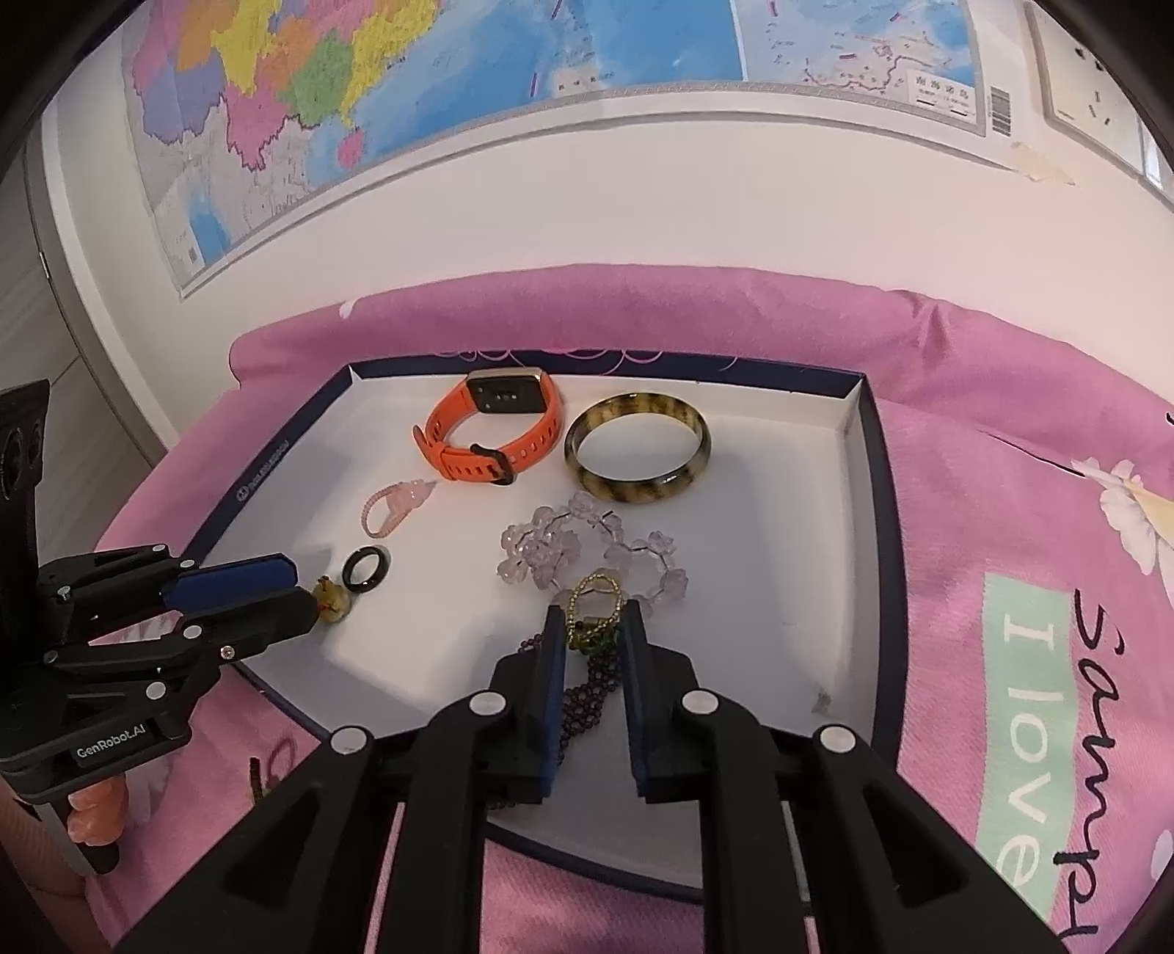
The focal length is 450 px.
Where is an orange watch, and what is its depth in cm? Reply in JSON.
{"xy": [499, 389], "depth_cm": 21.5}
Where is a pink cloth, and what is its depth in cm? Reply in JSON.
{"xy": [960, 379], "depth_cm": 18.4}
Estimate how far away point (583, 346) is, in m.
0.275
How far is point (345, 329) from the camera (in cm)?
33.7
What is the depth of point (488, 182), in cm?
23.2
